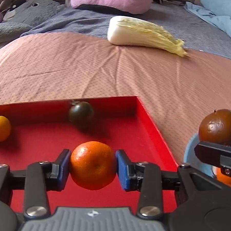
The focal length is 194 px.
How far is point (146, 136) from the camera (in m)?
0.268
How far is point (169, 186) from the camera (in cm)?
9.0
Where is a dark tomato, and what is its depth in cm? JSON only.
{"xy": [80, 112], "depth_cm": 25.6}
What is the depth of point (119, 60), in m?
0.436
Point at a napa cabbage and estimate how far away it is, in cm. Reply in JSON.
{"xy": [143, 35], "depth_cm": 47.4}
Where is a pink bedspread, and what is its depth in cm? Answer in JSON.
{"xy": [56, 71], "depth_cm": 38.5}
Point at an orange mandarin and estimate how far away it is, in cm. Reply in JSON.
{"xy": [93, 165], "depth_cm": 13.0}
